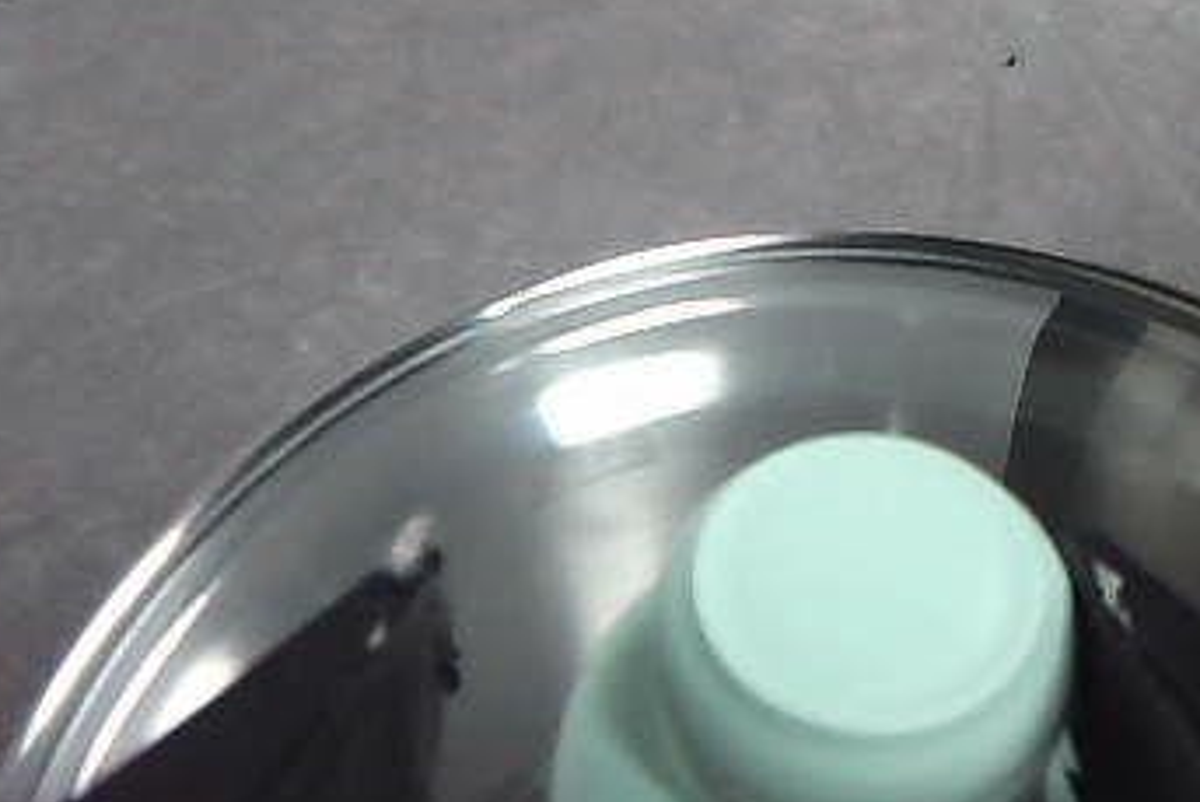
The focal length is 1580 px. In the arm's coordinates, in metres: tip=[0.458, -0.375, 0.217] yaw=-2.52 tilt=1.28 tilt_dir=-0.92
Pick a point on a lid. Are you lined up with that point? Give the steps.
Lid: at (561, 425)
Going straight down, the gripper lands at: (767, 589)
Offset right in the picture ~ -0.028 m
Offset up in the picture ~ 0.056 m
Picture right, in the arm's axes = (cos(yaw), sin(yaw)) = (cos(-2.52), sin(-2.52)) = (-0.813, -0.582)
Picture up, in the arm's axes = (-sin(yaw), cos(yaw)) = (0.582, -0.813)
Move = offset right * picture right + offset up * picture up = -0.028 * (-0.813, -0.582) + 0.056 * (0.582, -0.813) = (0.055, -0.029) m
New position = tip + move = (0.458, -0.375) + (0.055, -0.029) = (0.513, -0.404) m
Distance to move = sqrt(0.055**2 + (-0.029)**2) = 0.062 m
Lined up (within 0.02 m)? 0.062 >= 0.02, so no
